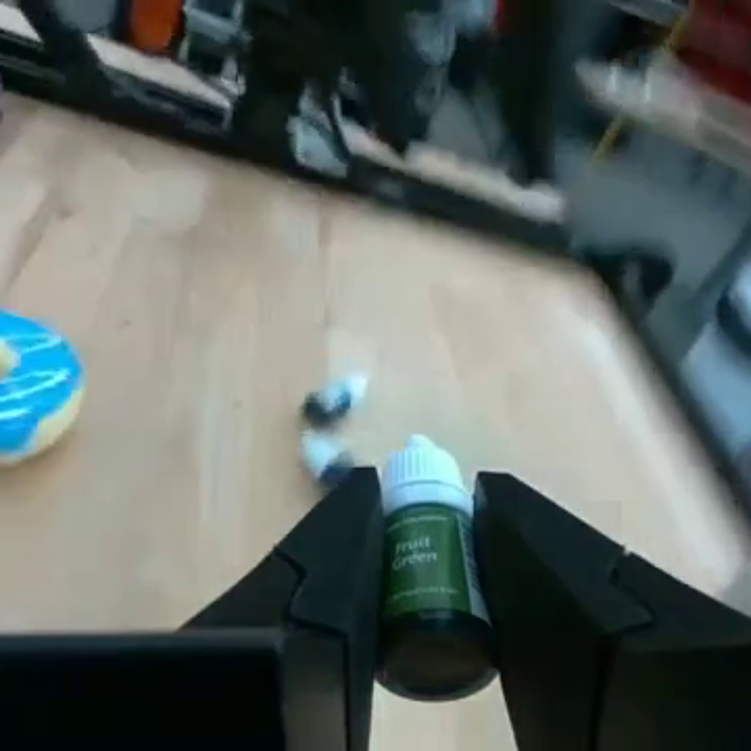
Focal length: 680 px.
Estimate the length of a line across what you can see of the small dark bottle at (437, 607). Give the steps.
Actual size ≈ 4.0 cm
Endpoints: (437, 447), (437, 699)
Apparent size = 699 − 447 = 252 px
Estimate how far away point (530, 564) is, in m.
0.08
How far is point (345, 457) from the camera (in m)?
0.35
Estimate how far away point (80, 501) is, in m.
0.29
